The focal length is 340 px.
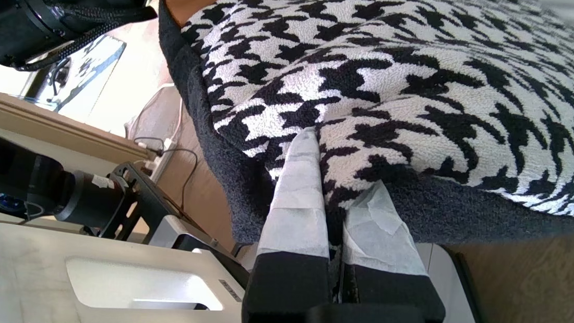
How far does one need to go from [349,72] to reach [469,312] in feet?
1.40

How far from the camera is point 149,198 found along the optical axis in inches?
27.59

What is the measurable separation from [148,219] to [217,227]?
15.47 inches

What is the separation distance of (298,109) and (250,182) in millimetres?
44

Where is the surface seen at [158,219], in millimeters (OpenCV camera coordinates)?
(-253, 114, 670)

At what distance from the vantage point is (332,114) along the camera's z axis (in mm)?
150

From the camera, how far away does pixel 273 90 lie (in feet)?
0.50

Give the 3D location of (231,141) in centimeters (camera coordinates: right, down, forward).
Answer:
(-2.7, -1.0, 16.4)

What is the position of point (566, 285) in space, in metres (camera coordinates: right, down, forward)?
(0.459, 0.203, 0.545)

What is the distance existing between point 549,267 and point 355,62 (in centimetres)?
63.8

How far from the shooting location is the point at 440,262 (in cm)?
46.9

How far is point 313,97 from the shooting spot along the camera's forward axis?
5.89 inches

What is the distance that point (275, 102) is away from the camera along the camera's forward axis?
0.15 m

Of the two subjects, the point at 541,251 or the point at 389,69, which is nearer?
the point at 389,69

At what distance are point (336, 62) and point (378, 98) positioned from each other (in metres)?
0.02

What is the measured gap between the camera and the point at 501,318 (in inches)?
22.73

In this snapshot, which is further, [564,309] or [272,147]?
[564,309]

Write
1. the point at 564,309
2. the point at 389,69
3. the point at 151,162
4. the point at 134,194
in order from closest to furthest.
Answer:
the point at 389,69, the point at 564,309, the point at 134,194, the point at 151,162

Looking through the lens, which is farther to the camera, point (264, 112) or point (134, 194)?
point (134, 194)

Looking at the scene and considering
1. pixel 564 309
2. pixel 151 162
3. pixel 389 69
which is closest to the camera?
pixel 389 69

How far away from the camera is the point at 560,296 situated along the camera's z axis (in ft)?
1.78

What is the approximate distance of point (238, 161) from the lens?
0.17 meters

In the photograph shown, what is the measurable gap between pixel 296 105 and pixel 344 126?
0.03 m
